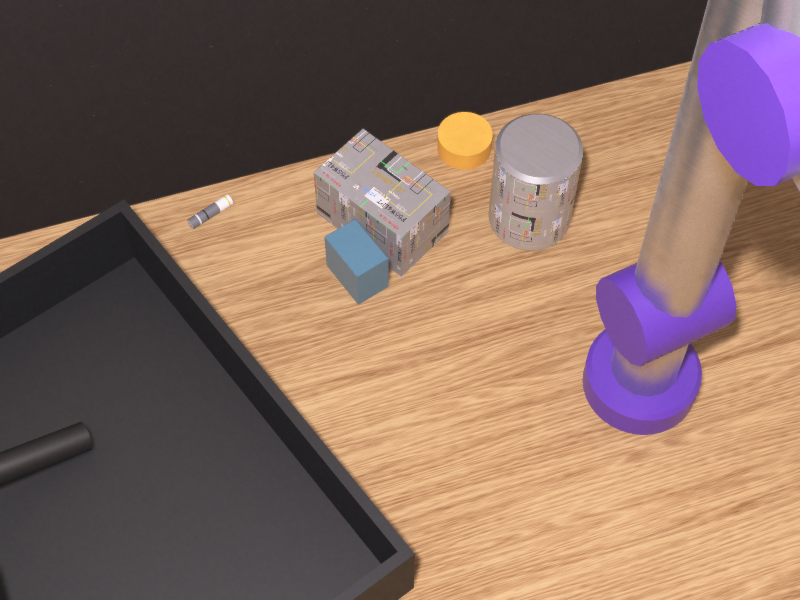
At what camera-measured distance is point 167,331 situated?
1.230 m

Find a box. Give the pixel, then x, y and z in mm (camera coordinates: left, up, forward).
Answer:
[383,199], at (14, 86, 1226)

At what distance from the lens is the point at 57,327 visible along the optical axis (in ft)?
4.042

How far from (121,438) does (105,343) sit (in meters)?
0.092

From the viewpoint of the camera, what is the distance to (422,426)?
118.8cm

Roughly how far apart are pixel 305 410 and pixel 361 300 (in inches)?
4.47

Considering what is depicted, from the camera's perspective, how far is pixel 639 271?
104.1cm

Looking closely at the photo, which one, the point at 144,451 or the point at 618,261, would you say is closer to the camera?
the point at 144,451

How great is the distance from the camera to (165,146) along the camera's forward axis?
5.707 ft

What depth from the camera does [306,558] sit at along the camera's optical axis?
1.126 m

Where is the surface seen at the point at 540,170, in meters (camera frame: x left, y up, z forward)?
(-0.117, 0.107, 1.187)

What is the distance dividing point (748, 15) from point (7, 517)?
0.703 meters

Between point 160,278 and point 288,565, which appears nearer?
point 288,565

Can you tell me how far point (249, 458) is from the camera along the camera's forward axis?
1170 millimetres

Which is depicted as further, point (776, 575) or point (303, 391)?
point (303, 391)

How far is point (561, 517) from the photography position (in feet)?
3.765

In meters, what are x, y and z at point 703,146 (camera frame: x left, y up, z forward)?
(-0.187, 0.095, 0.882)

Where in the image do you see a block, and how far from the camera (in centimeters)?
(357, 261), 121.3 centimeters

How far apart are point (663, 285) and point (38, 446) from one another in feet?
1.661
